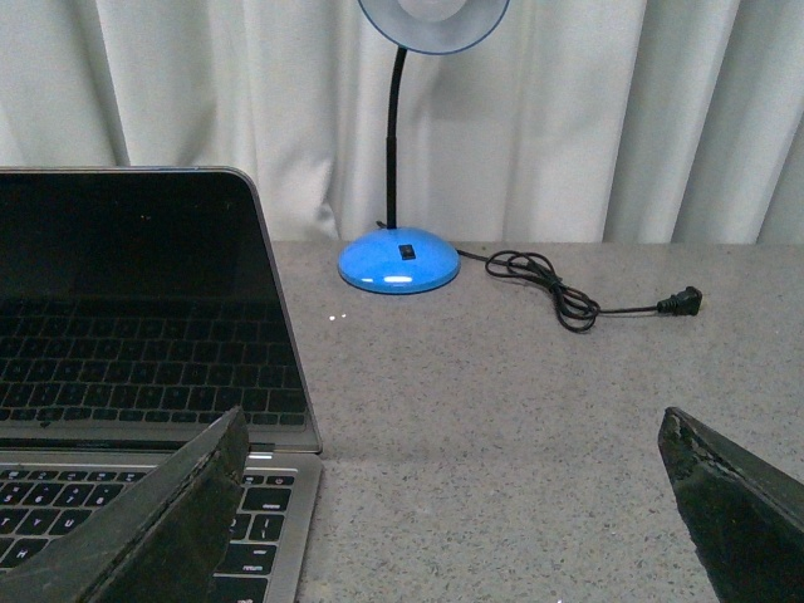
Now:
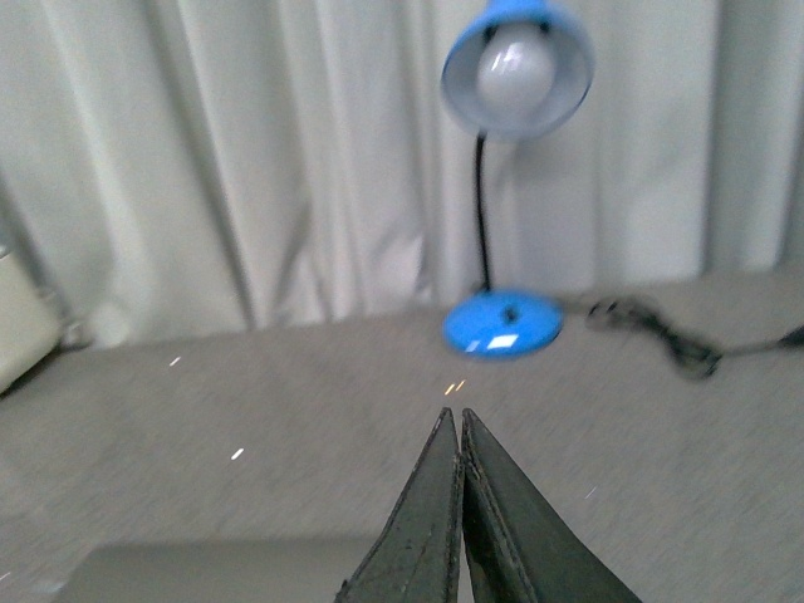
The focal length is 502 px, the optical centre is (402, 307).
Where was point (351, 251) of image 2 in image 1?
[252, 167]
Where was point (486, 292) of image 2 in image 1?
[389, 228]
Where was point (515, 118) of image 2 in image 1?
[430, 28]
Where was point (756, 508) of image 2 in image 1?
[601, 449]
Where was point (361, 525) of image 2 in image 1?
hidden
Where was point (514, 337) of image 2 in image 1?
[408, 274]
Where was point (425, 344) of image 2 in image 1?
[317, 273]
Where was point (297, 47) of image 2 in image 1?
out of view
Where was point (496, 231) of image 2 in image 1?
[408, 167]
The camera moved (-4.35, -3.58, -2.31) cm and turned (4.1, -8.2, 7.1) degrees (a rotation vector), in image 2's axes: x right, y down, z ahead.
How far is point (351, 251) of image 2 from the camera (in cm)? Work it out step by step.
Match in image 1: (252, 167)
Lens distortion: small
Corrected for the turn = (252, 167) rotated by (-4.1, 8.2, -7.1) degrees = (316, 223)
Shift in x = 316 - 351 = -35 px
Pixels from centre = 316 - 402 = -86 px
Depth = (focal length * move right - pixels from centre * move ahead) / shift = (502 * (-4.35) - (-86) * (-2.31)) / (-35) = (-2183.7 - 198.66) / (-35) = -2382.36 / (-35) = 68.1 cm
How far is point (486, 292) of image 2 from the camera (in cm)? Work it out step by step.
Match in image 1: (389, 228)
Lens distortion: small
Corrected for the turn = (389, 228) rotated by (-4.1, 8.2, -7.1) degrees = (453, 262)
Shift in x = 453 - 486 = -33 px
Pixels from centre = 453 - 402 = 51 px
Depth = (focal length * move right - pixels from centre * move ahead) / shift = (502 * (-4.35) - 51 * (-2.31)) / (-33) = (-2183.7 - (-117.81)) / (-33) = -2065.89 / (-33) = 62.6 cm
